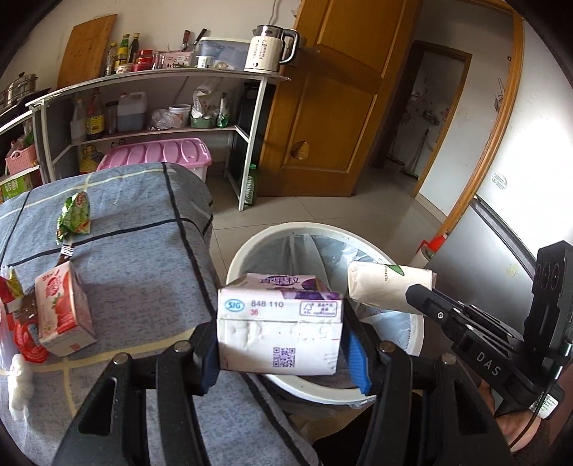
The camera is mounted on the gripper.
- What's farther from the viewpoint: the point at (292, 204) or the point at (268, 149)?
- the point at (292, 204)
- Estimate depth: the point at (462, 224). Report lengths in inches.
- 19.7 inches
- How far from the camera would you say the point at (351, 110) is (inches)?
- 44.1 inches
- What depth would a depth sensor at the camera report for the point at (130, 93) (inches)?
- 28.0 inches
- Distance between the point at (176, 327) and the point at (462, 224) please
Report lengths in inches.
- 28.6 inches
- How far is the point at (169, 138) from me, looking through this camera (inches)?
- 39.8 inches
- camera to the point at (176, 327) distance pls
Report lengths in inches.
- 6.5 inches
